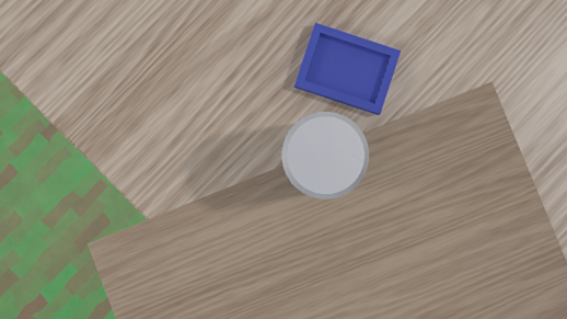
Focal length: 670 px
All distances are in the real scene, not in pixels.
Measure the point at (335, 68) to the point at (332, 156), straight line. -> about 14.2 centimetres
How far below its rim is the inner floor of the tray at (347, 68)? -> about 0.8 centimetres
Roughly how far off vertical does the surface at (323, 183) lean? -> about 90°
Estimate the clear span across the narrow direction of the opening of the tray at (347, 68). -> about 4.7 centimetres
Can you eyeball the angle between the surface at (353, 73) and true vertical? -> about 90°
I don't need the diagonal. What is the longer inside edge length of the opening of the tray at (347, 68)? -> about 6.8 centimetres
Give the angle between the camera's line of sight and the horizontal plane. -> about 89°
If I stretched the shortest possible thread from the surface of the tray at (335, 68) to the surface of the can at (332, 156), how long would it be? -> about 2.0 centimetres
